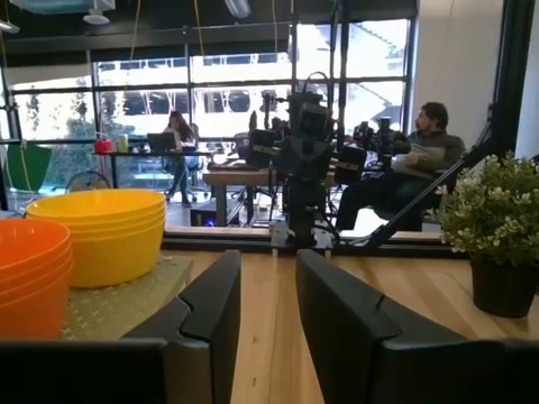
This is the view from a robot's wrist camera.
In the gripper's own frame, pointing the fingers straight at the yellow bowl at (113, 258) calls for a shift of 0.111m to the left and 0.086m down.
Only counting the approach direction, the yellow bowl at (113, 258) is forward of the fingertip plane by 0.166m.
